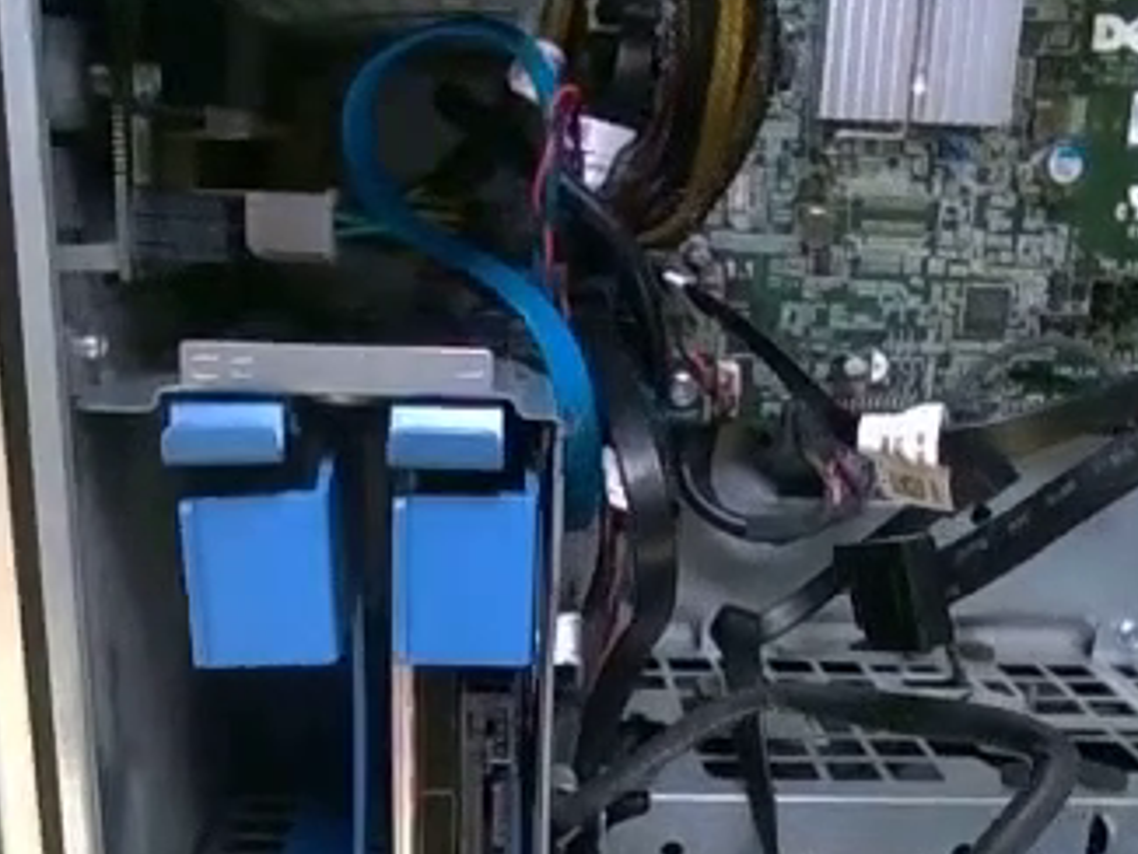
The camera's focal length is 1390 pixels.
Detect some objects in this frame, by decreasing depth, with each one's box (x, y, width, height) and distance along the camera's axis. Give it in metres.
1. black cable: [676, 427, 189, 119]; 0.342 m
2. black cable: [756, 560, 95, 88]; 0.340 m
3. black cable: [557, 175, 122, 213]; 0.253 m
4. black cable: [571, 322, 108, 455]; 0.236 m

